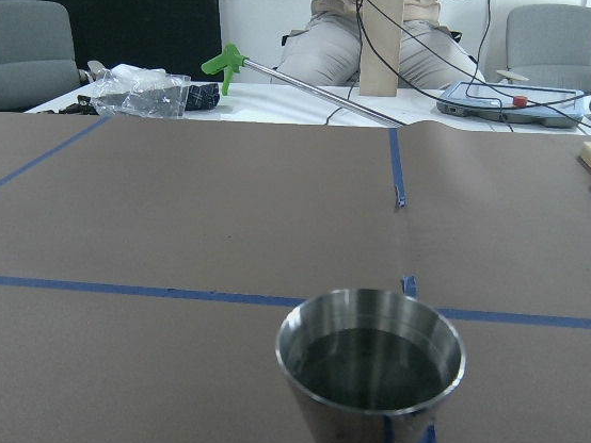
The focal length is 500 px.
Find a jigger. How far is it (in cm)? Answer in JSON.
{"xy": [369, 359], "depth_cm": 14.4}
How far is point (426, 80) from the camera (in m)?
1.425
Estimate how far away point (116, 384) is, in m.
0.268
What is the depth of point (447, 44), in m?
1.441
